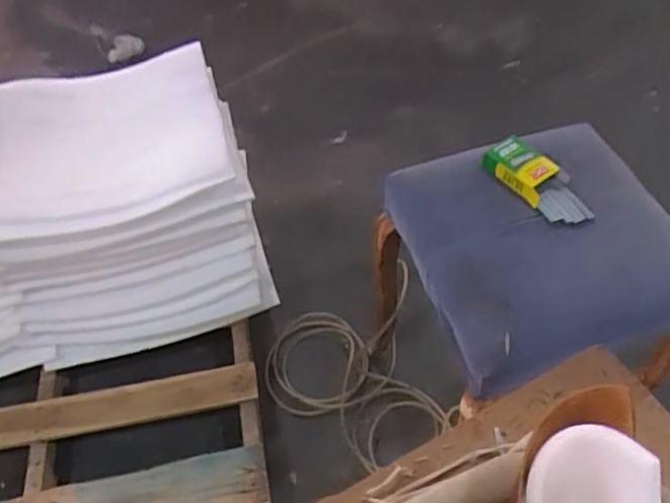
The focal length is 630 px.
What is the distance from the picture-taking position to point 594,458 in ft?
1.15

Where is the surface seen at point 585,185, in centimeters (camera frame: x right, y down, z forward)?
(42.6, -11.3, 106.9)

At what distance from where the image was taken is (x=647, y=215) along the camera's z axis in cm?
104.4

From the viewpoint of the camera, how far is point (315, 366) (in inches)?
69.40

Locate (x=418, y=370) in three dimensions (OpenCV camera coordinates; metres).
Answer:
(0.263, 0.376, 1.983)

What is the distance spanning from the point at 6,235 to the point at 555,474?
128.2 centimetres

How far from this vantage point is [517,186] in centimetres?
106.5

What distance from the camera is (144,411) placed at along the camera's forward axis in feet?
5.07

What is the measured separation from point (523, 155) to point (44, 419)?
1253 millimetres

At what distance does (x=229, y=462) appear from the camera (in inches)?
57.00

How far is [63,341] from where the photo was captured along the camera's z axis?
61.46 inches

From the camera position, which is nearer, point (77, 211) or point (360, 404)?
point (77, 211)

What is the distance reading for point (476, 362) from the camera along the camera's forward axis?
958 mm

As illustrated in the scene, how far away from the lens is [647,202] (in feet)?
3.47

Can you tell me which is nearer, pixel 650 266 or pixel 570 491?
pixel 570 491

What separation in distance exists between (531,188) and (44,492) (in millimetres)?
1238

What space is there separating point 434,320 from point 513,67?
1060 millimetres

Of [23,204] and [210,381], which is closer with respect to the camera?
[23,204]

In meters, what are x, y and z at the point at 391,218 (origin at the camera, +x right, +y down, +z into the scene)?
(0.109, -0.063, 1.203)

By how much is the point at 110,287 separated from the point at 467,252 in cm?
91.4

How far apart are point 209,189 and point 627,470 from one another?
3.835 ft

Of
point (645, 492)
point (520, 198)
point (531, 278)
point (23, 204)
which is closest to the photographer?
point (645, 492)

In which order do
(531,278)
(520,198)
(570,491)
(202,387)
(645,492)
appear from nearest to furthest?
(645,492)
(570,491)
(531,278)
(520,198)
(202,387)
